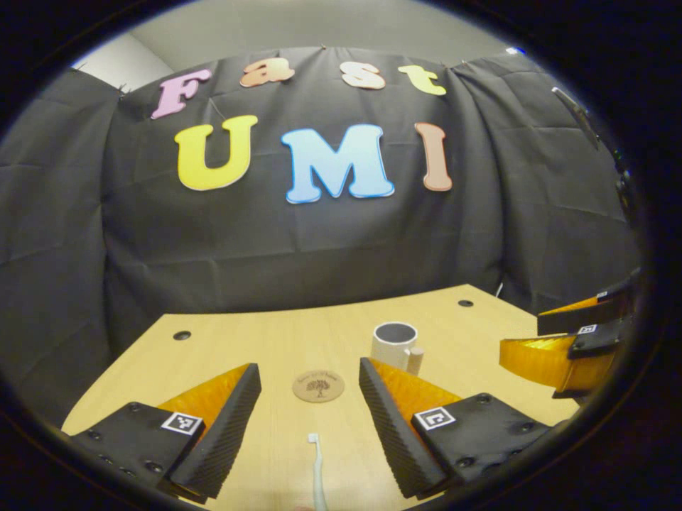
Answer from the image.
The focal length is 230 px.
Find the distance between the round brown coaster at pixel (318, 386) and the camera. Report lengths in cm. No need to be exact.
around 35 centimeters
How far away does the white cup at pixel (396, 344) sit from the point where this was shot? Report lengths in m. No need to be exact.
around 0.36 meters
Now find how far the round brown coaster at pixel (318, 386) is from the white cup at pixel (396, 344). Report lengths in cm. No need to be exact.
around 17 centimeters
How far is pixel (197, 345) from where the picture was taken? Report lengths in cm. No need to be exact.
around 45 centimeters
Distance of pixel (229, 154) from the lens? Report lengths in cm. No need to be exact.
around 69 centimeters
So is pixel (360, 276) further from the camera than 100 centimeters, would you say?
nope
